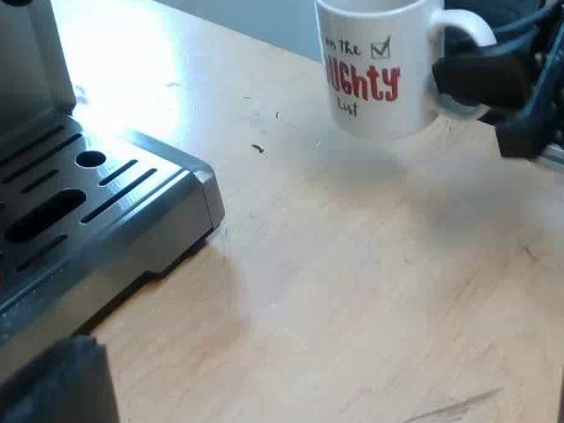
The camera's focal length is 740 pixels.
<question>I'm wondering how far the point at (320, 123) is from the bench at pixel (382, 310).
[A] 13 centimeters
[B] 37 centimeters
[C] 22 centimeters</question>
<answer>[C]</answer>
<question>How distant is the point at (415, 130) from the point at (360, 271)?
[A] 10 centimeters
[B] 15 centimeters</question>
<answer>[A]</answer>
<question>What's the distance from my viewpoint to the point at (264, 360)?
[A] 26 centimeters
[B] 44 centimeters</question>
<answer>[B]</answer>
